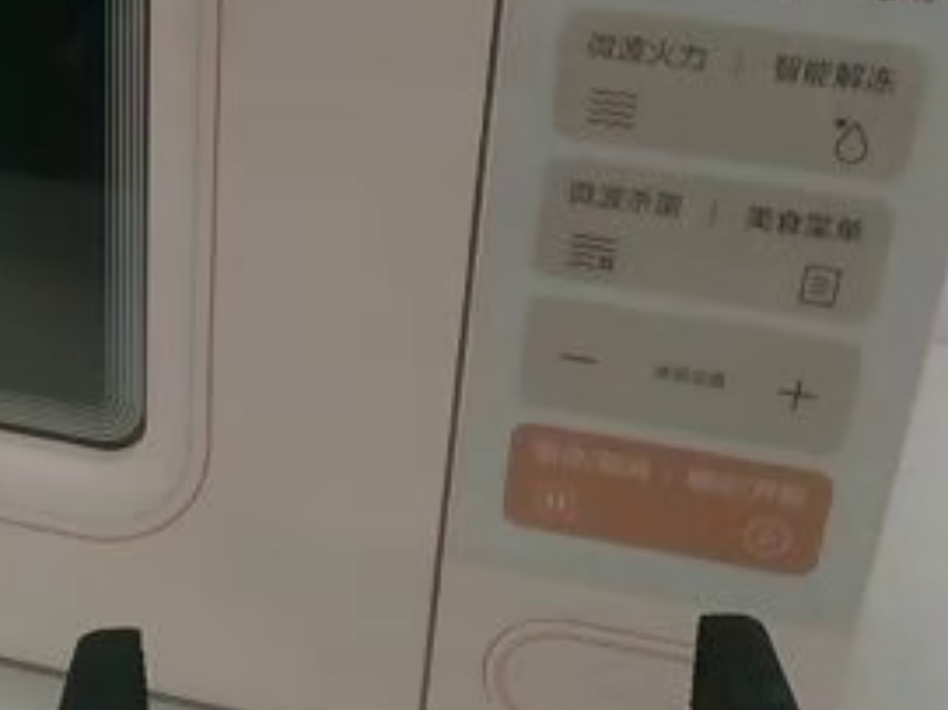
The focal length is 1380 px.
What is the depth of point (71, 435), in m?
0.29
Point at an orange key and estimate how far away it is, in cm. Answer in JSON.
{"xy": [666, 505], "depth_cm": 26.2}
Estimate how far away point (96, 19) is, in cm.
25.5
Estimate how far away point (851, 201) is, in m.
0.23
